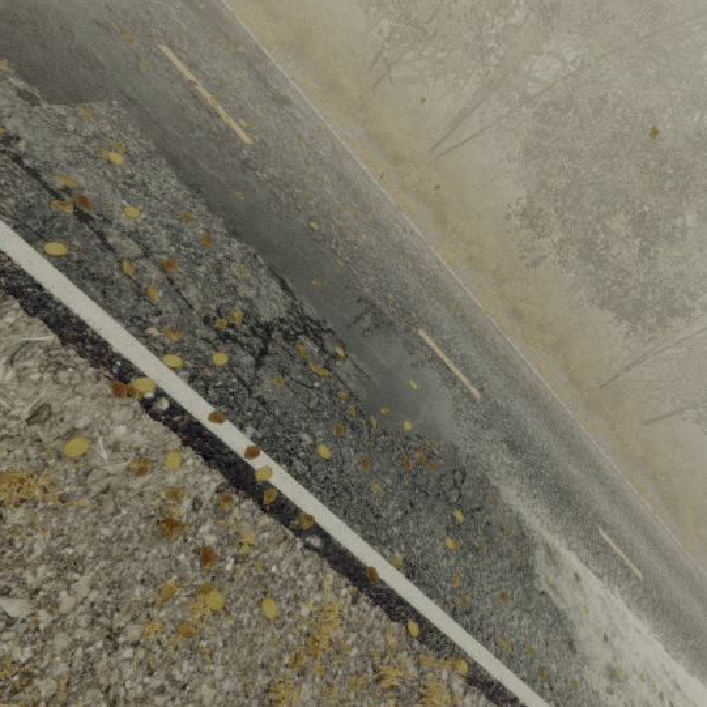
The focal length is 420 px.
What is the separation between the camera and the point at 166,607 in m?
2.53

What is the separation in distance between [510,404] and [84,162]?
22.6 ft

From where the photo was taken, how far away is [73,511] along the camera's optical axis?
97.9 inches

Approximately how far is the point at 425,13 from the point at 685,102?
782 cm

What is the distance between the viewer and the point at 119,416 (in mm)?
2938

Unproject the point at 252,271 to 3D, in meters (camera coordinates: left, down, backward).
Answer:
(1.06, -0.85, -4.48)

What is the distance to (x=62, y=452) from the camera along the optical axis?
8.56 feet

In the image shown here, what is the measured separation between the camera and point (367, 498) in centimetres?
394

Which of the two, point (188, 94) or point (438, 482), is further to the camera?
point (188, 94)

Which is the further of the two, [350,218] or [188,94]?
[350,218]

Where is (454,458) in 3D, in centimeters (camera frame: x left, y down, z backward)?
(-129, 135, -526)

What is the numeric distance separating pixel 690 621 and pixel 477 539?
733 cm

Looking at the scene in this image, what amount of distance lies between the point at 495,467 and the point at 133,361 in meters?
4.85

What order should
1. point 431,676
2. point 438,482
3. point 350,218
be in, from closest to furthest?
1. point 431,676
2. point 438,482
3. point 350,218

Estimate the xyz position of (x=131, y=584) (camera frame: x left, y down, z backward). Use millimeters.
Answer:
(1346, 1409, -2472)

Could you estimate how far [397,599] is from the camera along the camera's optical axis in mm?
3610

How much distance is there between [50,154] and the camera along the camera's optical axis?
11.6 ft

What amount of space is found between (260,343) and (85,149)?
2.23 m

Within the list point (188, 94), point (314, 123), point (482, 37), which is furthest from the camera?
point (482, 37)

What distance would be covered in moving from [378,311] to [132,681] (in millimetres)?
4619

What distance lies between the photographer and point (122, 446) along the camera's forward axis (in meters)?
2.85

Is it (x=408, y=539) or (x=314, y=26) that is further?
(x=314, y=26)

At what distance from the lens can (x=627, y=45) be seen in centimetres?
1075
